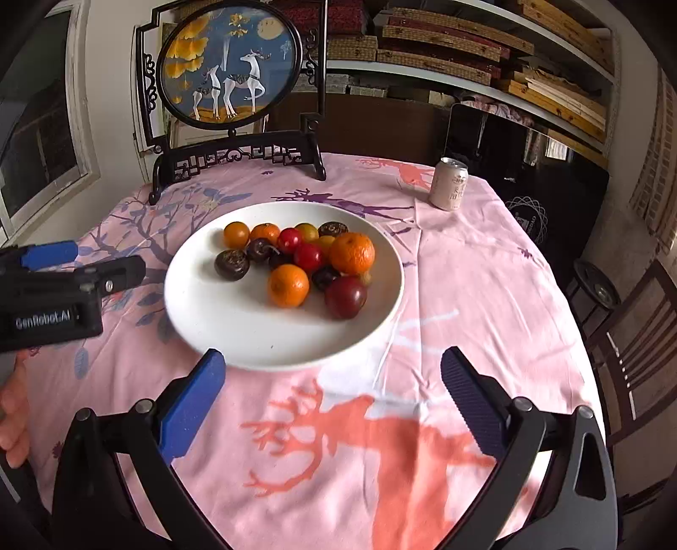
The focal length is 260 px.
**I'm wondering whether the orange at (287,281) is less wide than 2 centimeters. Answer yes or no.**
No.

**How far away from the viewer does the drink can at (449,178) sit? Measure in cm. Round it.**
About 41 centimeters.

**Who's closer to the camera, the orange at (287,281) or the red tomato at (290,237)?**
The orange.

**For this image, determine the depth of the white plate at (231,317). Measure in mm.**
About 241 millimeters.

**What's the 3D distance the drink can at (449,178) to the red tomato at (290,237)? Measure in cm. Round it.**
About 31 centimeters.

